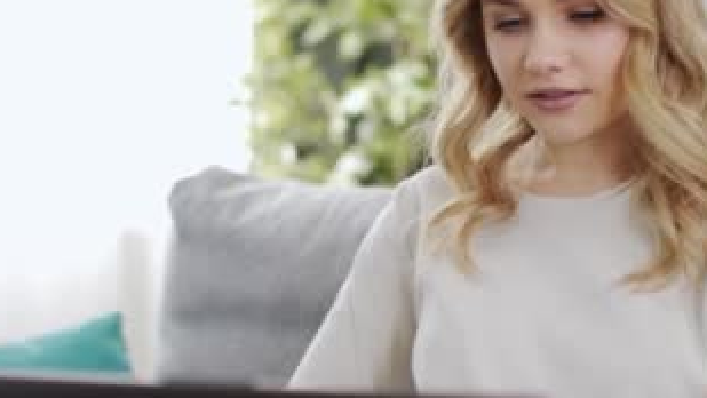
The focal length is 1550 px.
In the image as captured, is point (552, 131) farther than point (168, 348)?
No

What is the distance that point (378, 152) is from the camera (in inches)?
136

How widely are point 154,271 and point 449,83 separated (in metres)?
1.71

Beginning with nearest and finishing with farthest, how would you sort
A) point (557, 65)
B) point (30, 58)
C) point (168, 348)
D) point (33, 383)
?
point (33, 383), point (557, 65), point (168, 348), point (30, 58)

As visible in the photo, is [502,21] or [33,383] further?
[502,21]

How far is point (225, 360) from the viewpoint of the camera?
7.34 ft

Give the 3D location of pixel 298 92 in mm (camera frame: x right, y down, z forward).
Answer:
(-124, -240, 3499)

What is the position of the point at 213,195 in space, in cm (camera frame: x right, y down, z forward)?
(-21, -1, 236)

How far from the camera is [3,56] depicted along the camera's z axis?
10.1 feet

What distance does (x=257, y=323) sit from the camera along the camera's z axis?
2208 millimetres

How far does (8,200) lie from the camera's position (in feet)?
10.2

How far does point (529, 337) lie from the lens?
150cm

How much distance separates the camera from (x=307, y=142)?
3.66 m

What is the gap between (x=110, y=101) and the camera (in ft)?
10.7

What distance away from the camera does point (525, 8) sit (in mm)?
1476

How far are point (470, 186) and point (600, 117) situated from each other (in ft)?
0.56

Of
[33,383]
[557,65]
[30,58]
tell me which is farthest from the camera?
[30,58]

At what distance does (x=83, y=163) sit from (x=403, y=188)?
1.66m

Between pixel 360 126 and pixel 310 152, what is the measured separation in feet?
0.59

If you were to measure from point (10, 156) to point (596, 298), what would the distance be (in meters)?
1.87

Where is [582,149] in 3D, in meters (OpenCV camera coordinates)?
(0.23, -0.05, 1.59)

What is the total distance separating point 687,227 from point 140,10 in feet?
6.77

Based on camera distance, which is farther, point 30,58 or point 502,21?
point 30,58
